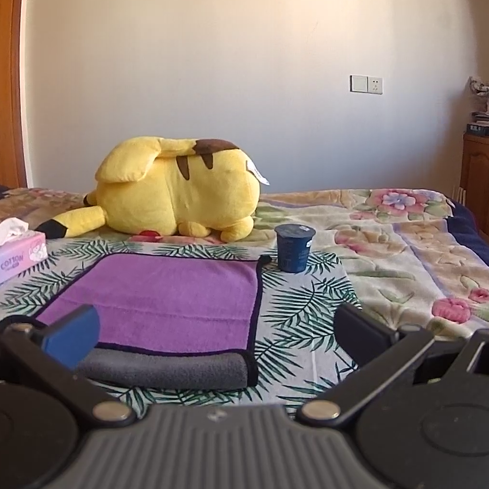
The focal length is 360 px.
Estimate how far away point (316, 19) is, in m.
1.477
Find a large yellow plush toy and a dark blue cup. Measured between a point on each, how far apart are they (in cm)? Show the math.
Large yellow plush toy: at (191, 187), depth ≈ 76.7 cm
Dark blue cup: at (294, 239), depth ≈ 54.6 cm
Gap across the image ≈ 20.6 cm
Depth gap = 76.7 − 54.6 = 22.1 cm
Straight-line distance = √(gap across the image² + depth gap²) = √(20.6² + 22.1²) = 30.2 cm
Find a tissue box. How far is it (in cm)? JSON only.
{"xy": [6, 260], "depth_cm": 50.9}
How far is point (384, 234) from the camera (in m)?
0.755
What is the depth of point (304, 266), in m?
0.568
